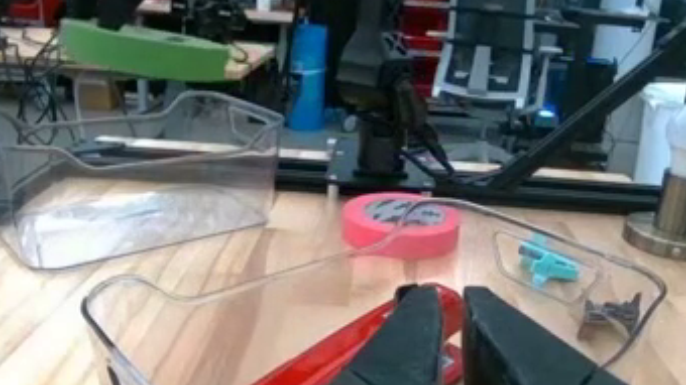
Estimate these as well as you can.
camera to the surface at 23,41 longer than camera to the surface at 275,345? Reply YES or NO.
Answer:
YES
Depth to the surface at 293,311, please. [centimetres] Tell me briefly.
Answer:
From the lens, the surface at 293,311 is about 50.0 cm away.
distance from camera to the surface at 95,194, in centimetres? Tell me briefly.
Answer:
The surface at 95,194 is at a depth of 56.7 cm.
Quick one: depth of the surface at 491,11, in centimetres? Tell me briefly.
Answer:
From the viewpoint of this photo, the surface at 491,11 is 321.6 cm away.
For this image, determine the depth of the surface at 172,325. [centimetres] Tell me briefly.
Answer:
From the viewpoint of this photo, the surface at 172,325 is 47.4 cm away.
